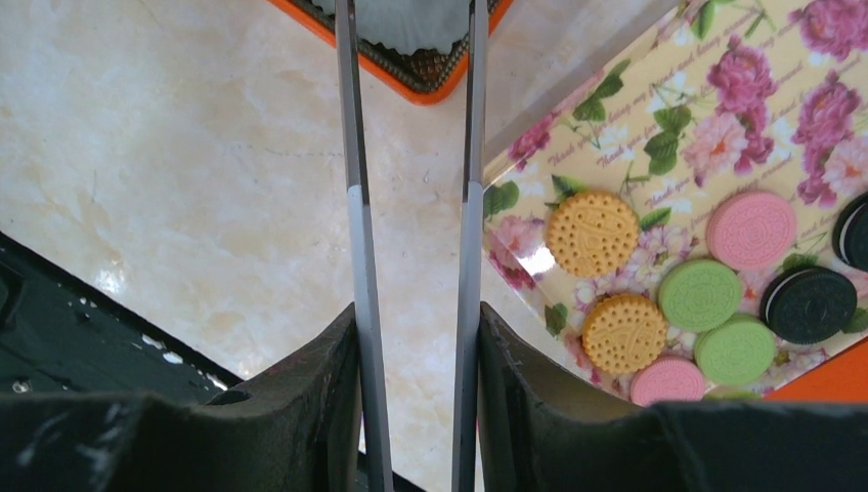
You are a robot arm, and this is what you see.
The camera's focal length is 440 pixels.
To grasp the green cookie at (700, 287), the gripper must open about 44 millimetres.
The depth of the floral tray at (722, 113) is 229 millimetres.
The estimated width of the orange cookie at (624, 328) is 48 millimetres.
